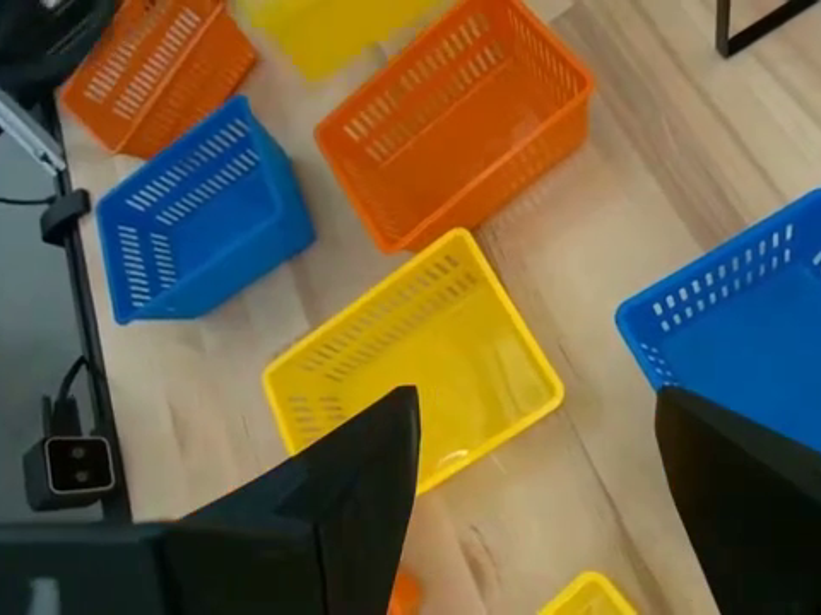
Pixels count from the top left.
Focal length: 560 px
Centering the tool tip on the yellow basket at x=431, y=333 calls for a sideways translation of two inches left.
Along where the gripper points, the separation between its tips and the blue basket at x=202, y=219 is fourteen inches.
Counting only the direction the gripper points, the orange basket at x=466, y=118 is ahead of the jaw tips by twelve inches.
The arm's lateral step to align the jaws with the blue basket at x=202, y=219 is ten inches left.
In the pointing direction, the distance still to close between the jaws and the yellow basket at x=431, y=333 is nine inches.
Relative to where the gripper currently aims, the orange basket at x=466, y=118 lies one inch left and two inches up.
